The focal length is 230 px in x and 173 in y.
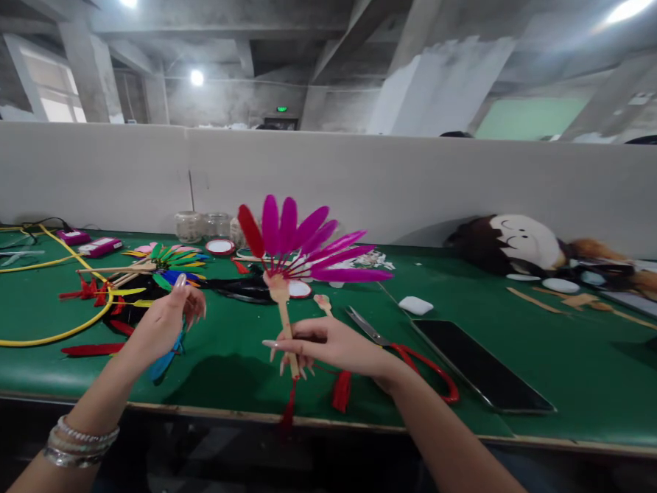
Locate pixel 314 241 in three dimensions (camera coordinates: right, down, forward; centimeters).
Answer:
(-1.7, -0.8, 28.0)

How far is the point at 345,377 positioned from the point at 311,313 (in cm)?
13.8

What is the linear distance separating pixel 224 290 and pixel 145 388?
0.246 meters

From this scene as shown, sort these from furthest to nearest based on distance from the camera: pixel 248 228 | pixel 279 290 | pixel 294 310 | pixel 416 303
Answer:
1. pixel 416 303
2. pixel 294 310
3. pixel 279 290
4. pixel 248 228

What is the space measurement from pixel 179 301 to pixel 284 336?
0.127 m

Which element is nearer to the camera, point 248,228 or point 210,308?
point 248,228

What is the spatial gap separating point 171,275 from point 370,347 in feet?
1.331

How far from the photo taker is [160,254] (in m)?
0.473

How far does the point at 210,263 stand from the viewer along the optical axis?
523 mm

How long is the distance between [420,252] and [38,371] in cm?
97.3

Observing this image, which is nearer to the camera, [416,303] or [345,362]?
[345,362]

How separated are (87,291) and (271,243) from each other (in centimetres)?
41.5

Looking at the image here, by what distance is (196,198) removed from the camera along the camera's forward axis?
608 mm

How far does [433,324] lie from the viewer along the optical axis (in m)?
0.498

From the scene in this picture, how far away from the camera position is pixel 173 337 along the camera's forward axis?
0.188 metres

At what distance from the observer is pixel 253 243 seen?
236mm

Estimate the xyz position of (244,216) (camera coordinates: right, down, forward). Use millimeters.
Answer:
(-82, -41, 222)

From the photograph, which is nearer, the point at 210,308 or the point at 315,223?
the point at 315,223

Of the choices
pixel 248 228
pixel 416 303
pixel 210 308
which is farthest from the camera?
pixel 416 303

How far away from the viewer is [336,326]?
0.262 meters

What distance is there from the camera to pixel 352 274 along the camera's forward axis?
0.276 metres

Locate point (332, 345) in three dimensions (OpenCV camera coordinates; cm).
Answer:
(0.3, 13.2, 24.9)

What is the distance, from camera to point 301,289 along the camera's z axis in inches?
19.77
